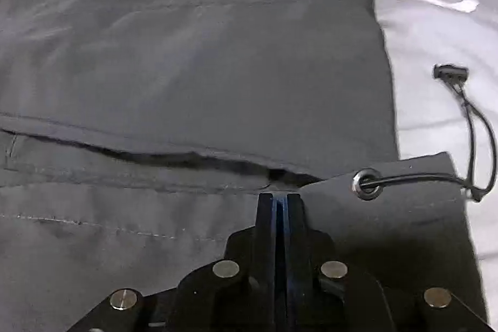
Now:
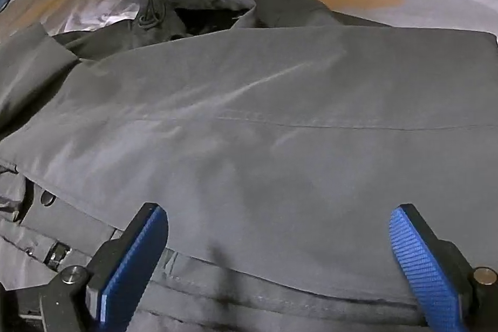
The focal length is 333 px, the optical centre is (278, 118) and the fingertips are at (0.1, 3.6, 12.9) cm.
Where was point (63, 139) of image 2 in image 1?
out of view
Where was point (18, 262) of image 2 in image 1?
out of view
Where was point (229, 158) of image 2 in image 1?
[65, 40]
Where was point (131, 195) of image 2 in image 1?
out of view
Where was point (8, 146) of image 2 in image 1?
out of view
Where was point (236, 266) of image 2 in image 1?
[61, 133]
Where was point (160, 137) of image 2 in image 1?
[14, 36]
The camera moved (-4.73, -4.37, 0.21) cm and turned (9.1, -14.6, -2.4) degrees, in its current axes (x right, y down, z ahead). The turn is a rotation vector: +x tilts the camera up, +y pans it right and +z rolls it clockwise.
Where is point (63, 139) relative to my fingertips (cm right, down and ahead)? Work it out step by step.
Match in image 1: out of view, so can't triangulate
Depth ~ 21.3 cm
Right of the camera ~ -16.2 cm
Down from the camera ~ 1.6 cm
Offset = (right, down, depth) - fingertips = (-16.2, 1.6, 21.3) - (0.1, 3.6, 12.9) = (-16.3, -2.0, 8.4) cm
If I closed now, would that point be between the fingertips? no
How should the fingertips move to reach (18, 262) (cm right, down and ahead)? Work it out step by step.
Match in image 1: out of view, so can't triangulate
Depth ~ 14.3 cm
Right of the camera ~ -16.0 cm
Down from the camera ~ 8.9 cm
Offset = (right, down, depth) - fingertips = (-16.0, 8.9, 14.3) - (0.1, 3.6, 12.9) = (-16.1, 5.3, 1.4) cm
If I closed now, would that point be between the fingertips? no
